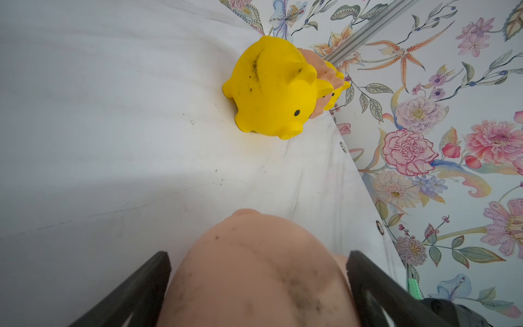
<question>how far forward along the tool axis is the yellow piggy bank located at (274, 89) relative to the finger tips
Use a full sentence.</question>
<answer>The approach depth from the fingertips to the yellow piggy bank located at (274, 89) is about 0.138 metres.</answer>
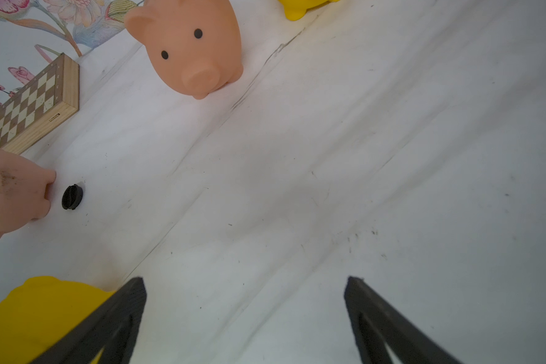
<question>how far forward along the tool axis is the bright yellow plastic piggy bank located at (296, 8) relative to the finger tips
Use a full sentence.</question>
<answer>The approach depth from the fingertips to the bright yellow plastic piggy bank located at (296, 8) is about 0.225 metres.</answer>
